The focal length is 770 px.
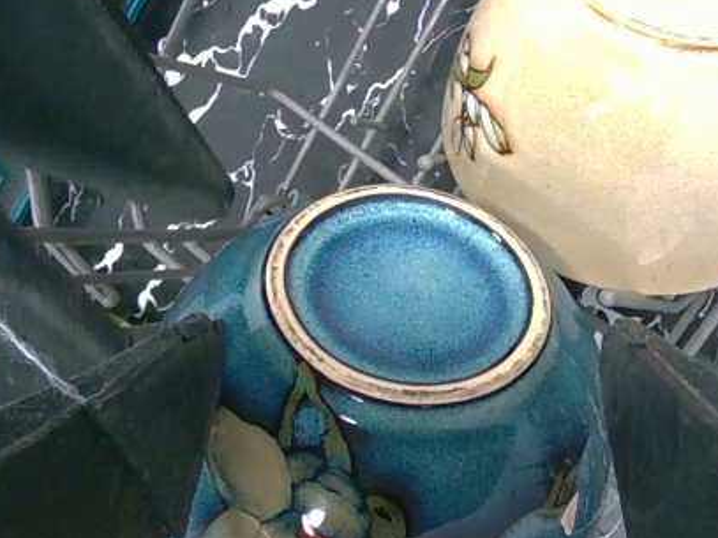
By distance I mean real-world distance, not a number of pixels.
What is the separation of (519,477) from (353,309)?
0.151ft

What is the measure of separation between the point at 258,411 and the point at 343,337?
21 millimetres

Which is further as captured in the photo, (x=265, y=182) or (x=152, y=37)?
(x=152, y=37)

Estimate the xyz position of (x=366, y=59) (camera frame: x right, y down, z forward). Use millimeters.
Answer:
(4, -98, 355)

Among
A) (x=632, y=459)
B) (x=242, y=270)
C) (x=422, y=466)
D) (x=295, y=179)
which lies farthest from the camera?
(x=295, y=179)

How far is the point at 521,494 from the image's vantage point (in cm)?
14.8

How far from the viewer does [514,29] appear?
184 millimetres

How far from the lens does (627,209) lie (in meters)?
0.178

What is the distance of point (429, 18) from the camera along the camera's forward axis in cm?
33.7

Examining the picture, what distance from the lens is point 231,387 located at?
0.487 ft

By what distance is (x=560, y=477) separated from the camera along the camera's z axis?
0.495ft

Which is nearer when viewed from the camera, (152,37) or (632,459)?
(632,459)

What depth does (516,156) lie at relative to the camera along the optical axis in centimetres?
19.0

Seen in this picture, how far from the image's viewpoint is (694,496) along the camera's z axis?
0.302 ft

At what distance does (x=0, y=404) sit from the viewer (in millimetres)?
140

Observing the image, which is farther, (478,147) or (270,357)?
(478,147)

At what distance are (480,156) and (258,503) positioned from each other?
0.344 ft

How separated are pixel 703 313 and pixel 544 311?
156 millimetres

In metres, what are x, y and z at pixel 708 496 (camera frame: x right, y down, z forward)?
(0.041, 0.027, 0.086)

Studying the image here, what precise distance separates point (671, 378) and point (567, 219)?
3.50 inches

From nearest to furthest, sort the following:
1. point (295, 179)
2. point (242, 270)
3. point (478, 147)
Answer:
1. point (242, 270)
2. point (478, 147)
3. point (295, 179)

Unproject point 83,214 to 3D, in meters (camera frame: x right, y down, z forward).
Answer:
(-0.156, -0.032, 0.459)

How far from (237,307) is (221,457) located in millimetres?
29
